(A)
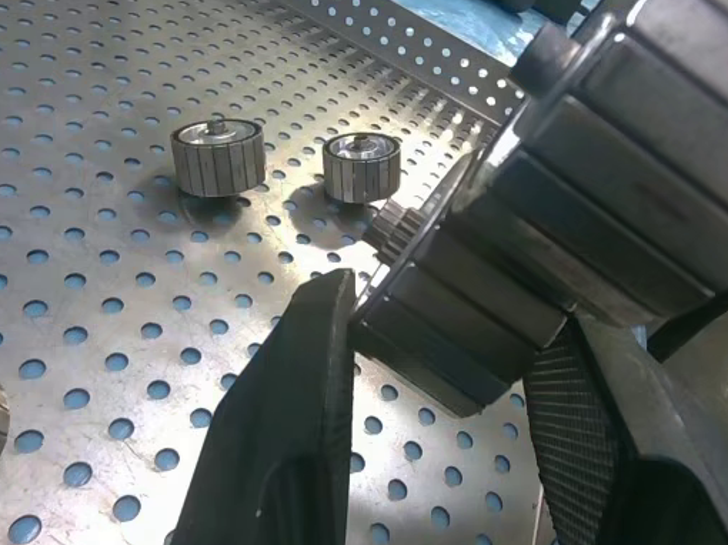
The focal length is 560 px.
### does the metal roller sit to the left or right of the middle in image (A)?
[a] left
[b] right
[a] left

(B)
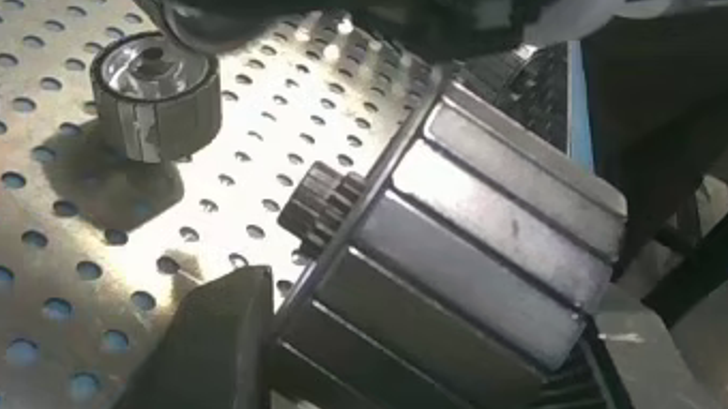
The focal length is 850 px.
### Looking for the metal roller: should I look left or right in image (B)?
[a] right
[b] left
[b] left

